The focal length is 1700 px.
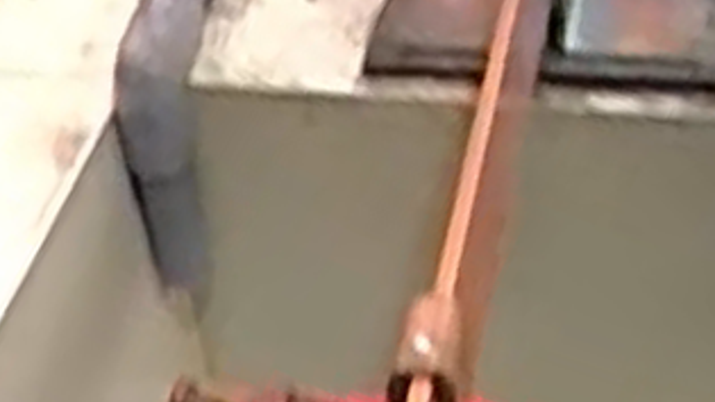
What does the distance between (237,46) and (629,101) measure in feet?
0.672

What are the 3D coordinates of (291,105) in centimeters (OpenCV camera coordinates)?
(-3.2, -4.6, 82.1)

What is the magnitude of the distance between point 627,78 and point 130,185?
0.832 feet

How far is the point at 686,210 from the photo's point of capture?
32.63 inches

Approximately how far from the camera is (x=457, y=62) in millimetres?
807

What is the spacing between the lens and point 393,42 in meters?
0.834

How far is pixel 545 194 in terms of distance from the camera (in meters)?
0.849

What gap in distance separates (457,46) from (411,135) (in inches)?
2.08

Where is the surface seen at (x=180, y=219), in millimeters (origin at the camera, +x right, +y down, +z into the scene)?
(-88, 9, 858)

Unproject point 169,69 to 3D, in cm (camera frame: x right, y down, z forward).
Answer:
(-9.1, -6.4, 83.2)

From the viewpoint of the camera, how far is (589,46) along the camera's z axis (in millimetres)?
810

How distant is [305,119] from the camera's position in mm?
816

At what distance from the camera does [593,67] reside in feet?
2.613

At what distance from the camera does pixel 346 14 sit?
0.858 meters

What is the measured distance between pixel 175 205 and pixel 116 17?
0.324 ft

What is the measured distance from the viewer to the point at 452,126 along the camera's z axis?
2.588 ft

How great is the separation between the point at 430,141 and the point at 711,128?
0.131 meters
